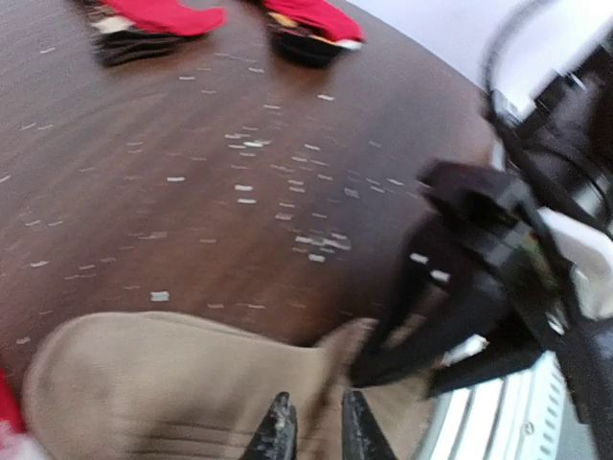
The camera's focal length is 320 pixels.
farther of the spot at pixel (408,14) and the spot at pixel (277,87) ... the spot at pixel (408,14)
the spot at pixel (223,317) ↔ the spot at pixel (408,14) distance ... 25 in
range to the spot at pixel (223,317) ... 6 in
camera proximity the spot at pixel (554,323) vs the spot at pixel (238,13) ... the spot at pixel (554,323)
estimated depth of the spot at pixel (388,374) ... 5 in
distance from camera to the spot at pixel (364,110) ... 11 in
